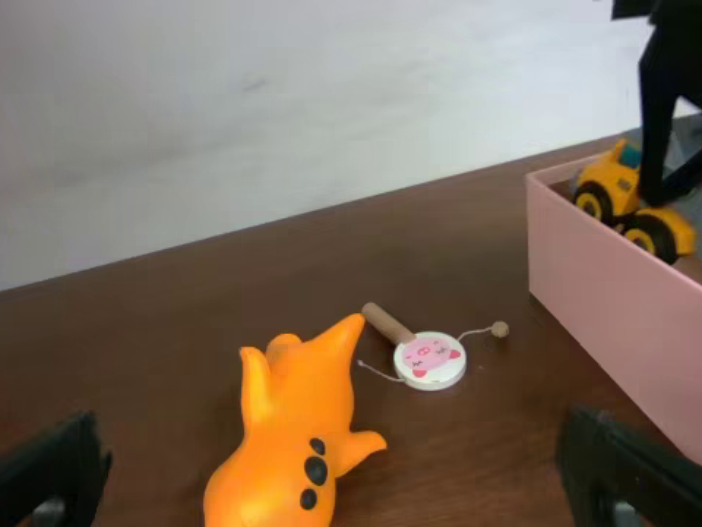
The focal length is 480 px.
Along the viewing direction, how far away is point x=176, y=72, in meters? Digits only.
0.534
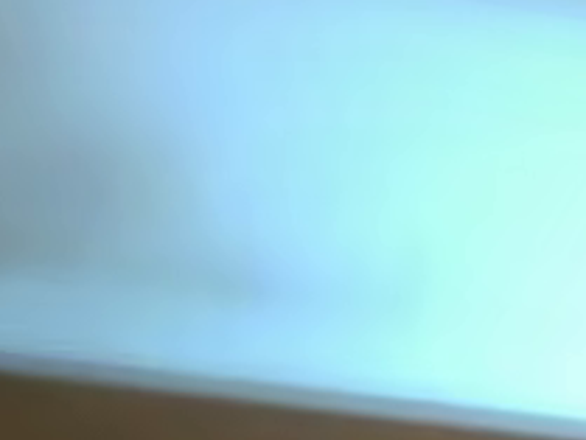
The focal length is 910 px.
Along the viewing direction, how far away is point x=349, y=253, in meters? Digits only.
0.565
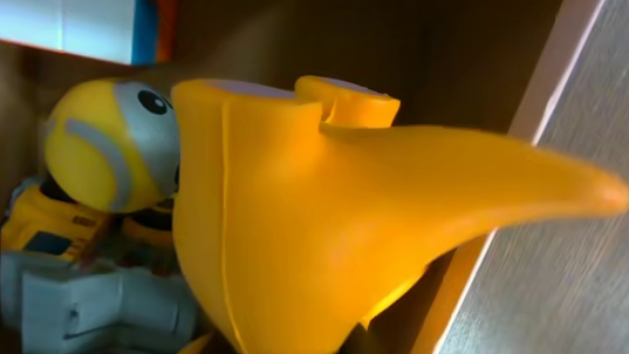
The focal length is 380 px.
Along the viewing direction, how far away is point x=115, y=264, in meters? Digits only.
0.146
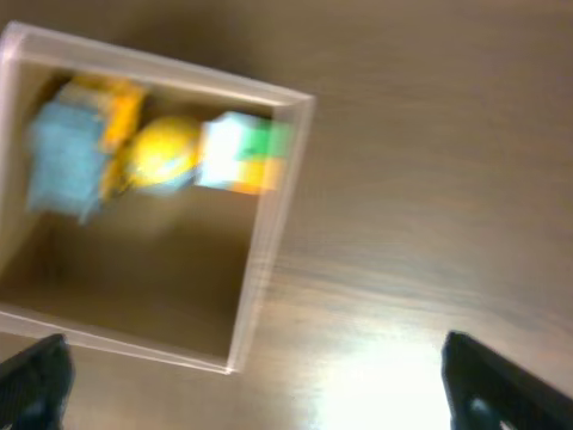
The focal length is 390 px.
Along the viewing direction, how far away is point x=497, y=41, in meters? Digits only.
0.346
